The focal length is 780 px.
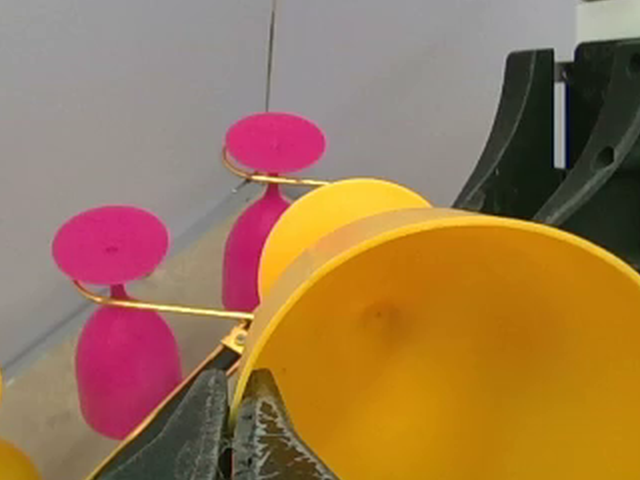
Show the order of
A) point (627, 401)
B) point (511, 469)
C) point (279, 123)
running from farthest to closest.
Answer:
point (279, 123) > point (511, 469) > point (627, 401)

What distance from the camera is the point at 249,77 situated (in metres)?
0.919

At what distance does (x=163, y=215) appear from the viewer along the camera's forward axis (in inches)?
35.39

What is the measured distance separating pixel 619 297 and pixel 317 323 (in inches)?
2.79

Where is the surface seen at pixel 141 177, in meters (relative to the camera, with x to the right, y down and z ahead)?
(-0.193, -0.067, 0.830)

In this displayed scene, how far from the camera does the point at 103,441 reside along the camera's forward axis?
71.1 cm

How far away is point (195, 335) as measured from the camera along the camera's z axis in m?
0.812

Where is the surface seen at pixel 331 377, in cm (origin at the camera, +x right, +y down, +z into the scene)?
(0.3, 3.4, 19.0)

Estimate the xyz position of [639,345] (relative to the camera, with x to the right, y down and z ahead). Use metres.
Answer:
(0.058, 0.019, 0.144)

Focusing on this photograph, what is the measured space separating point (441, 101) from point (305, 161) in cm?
30.4

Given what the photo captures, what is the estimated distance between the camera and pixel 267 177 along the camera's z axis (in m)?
0.568

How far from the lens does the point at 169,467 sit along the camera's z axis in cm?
9.4

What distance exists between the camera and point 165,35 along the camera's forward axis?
762mm

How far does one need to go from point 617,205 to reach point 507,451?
0.454 feet

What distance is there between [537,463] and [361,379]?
0.046m

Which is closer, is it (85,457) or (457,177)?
(85,457)

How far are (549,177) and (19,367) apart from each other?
0.607 metres

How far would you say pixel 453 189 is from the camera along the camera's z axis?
87.8 cm

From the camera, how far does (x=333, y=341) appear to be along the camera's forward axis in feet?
0.620

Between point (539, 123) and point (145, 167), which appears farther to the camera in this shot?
point (145, 167)

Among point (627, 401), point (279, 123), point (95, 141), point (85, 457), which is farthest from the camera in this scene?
point (95, 141)

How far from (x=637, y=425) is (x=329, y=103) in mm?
797
